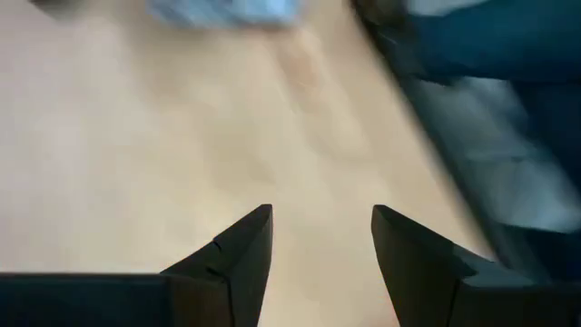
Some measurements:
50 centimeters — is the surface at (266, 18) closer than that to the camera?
Yes
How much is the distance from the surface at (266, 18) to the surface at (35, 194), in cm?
Approx. 27.3 centimeters
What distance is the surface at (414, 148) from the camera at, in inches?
Approx. 10.8 inches
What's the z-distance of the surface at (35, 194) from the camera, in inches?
Approx. 10.4 inches
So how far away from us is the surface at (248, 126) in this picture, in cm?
Approx. 27.8 centimeters
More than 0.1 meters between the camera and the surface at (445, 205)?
Yes
